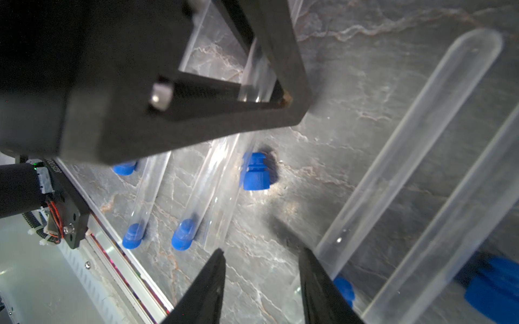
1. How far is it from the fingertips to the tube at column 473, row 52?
Around 124 mm to the tube at column 473, row 52.
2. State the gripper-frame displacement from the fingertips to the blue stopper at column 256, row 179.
The move is 3 mm left, 32 mm up and 24 mm forward.
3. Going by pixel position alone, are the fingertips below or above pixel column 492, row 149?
The fingertips appear below pixel column 492, row 149 in the shot.
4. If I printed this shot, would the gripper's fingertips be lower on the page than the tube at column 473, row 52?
Yes.
